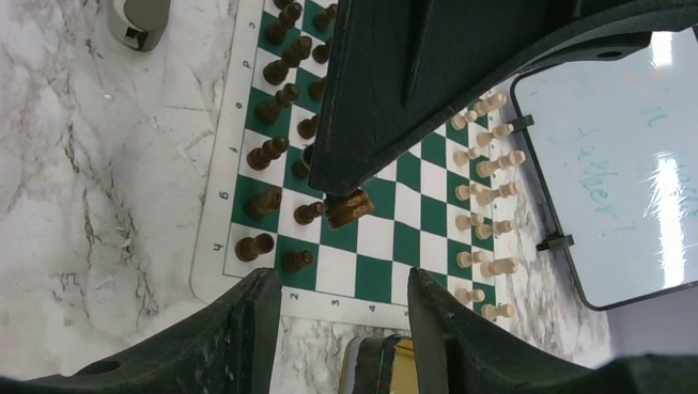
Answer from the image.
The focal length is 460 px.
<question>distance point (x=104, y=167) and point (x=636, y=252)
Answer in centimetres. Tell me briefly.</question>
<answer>Roughly 54.7 centimetres.</answer>
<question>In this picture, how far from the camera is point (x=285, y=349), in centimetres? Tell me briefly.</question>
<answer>The camera is 32.7 centimetres from point (x=285, y=349).</answer>
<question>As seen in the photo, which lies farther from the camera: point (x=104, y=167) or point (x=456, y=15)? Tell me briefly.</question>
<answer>Point (x=104, y=167), by depth.</answer>
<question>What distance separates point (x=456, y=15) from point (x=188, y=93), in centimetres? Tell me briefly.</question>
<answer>Around 25.1 centimetres.</answer>
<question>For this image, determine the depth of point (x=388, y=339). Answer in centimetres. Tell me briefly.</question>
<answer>Maybe 32.6 centimetres.</answer>
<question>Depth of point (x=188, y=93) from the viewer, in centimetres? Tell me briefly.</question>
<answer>33.4 centimetres from the camera.</answer>
